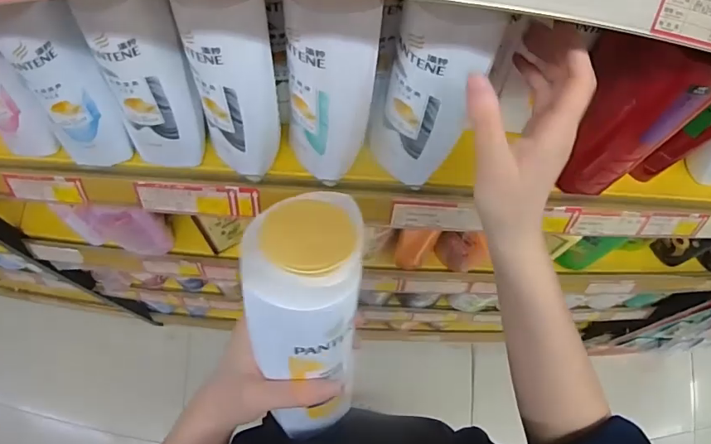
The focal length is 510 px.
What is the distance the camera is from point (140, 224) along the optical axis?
559 millimetres

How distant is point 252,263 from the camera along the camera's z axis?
224 millimetres

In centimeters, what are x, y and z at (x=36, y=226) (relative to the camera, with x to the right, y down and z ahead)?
(-48.8, 1.4, 66.7)

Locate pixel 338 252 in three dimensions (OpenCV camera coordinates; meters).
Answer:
(-0.008, 0.014, 0.228)

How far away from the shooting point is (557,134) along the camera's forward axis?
0.26 m

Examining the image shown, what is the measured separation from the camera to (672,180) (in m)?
0.43

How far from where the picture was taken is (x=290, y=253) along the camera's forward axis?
0.739 ft

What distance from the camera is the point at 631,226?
0.44 meters

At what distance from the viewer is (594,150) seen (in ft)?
1.18

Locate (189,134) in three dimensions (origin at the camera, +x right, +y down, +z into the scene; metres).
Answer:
(-0.130, -0.067, 0.377)

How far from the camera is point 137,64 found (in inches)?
11.28

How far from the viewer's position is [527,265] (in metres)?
0.30
